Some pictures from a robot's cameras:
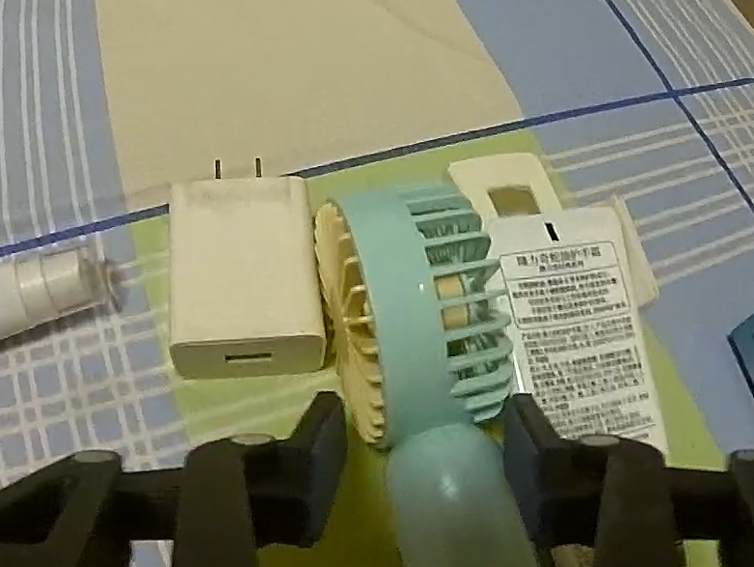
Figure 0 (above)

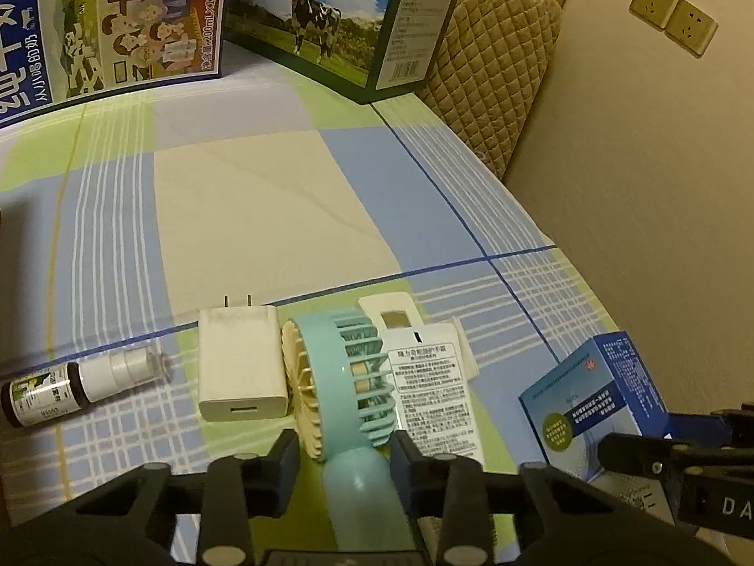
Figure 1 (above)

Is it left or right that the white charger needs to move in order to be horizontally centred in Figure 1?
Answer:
right
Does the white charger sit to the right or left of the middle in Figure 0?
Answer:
left
